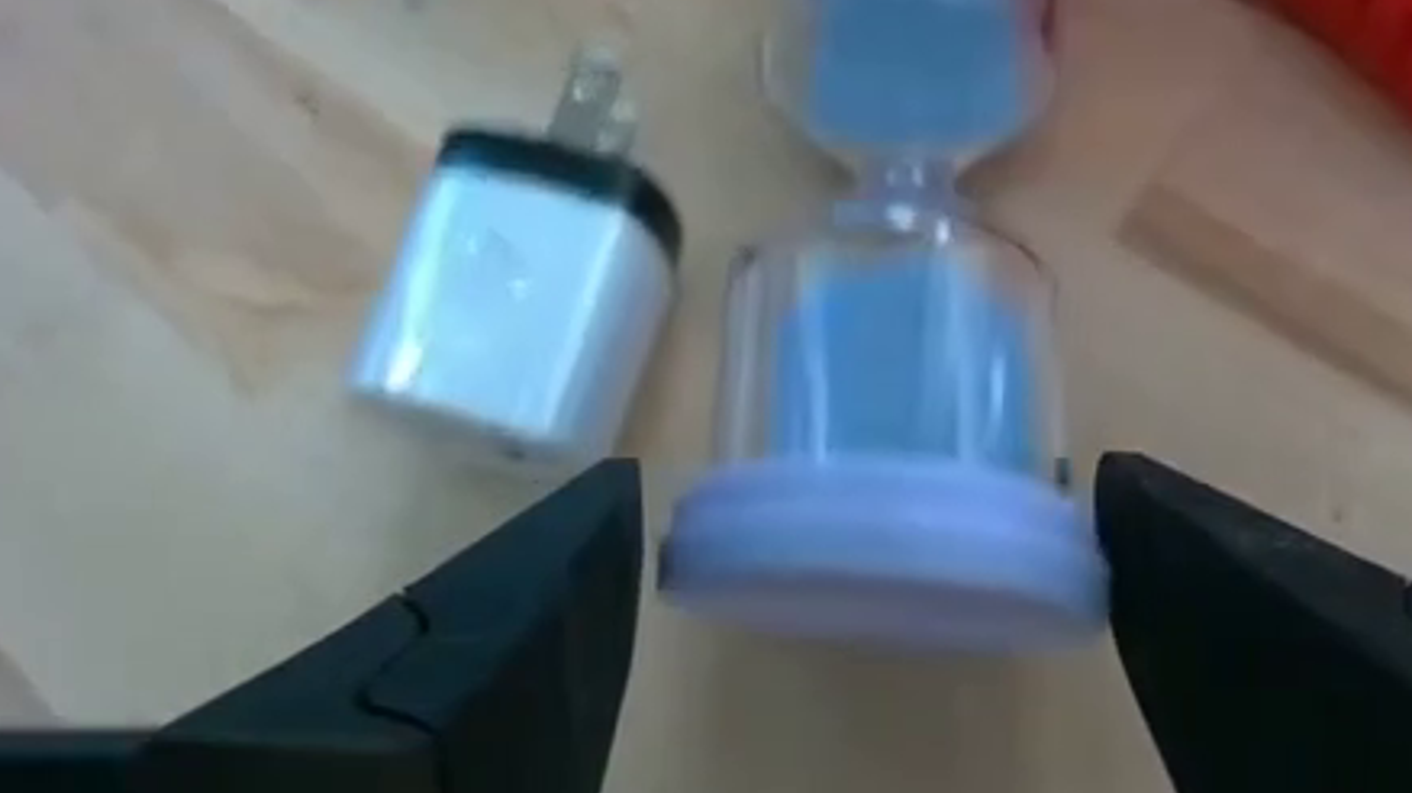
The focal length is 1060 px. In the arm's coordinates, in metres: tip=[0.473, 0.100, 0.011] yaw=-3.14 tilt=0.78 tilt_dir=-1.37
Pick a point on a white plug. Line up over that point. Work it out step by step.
White plug: pixel (507, 291)
Going straight down, the gripper lands at: (891, 511)
Gap right in the image: about -0.040 m
Gap up in the image: about 0.023 m
Image right, in the arm's axes = (cos(yaw), sin(yaw)) = (cos(-3.14), sin(-3.14)) = (-1.000, -0.002)
Image up, in the arm's axes = (-sin(yaw), cos(yaw)) = (0.002, -1.000)
Move = gap right * image right + gap up * image up = -0.040 * (-1.000, -0.002) + 0.023 * (0.002, -1.000) = (0.040, -0.023) m
Target = tip + move = (0.473, 0.100) + (0.040, -0.023) = (0.513, 0.077) m
Length of the move = sqrt(0.040^2 + (-0.023)^2) = 0.046 m
Lined up before moving (within 0.02 m)? 0.046 >= 0.02, so no
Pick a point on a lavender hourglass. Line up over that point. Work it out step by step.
Lavender hourglass: pixel (891, 314)
Going straight down, the gripper lands at: (891, 511)
Gap right in the image: about 0.003 m
Gap up in the image: about 0.015 m
Image right, in the arm's axes = (cos(yaw), sin(yaw)) = (cos(-3.14), sin(-3.14)) = (-1.000, -0.002)
Image up, in the arm's axes = (-sin(yaw), cos(yaw)) = (0.002, -1.000)
Move = gap right * image right + gap up * image up = 0.003 * (-1.000, -0.002) + 0.015 * (0.002, -1.000) = (-0.003, -0.015) m
Target = tip + move = (0.473, 0.100) + (-0.003, -0.015) = (0.470, 0.085) m
Length of the move = sqrt((-0.003)^2 + (-0.015)^2) = 0.015 m
Lined up before moving (within 0.02 m)? 0.015 < 0.02, so yes
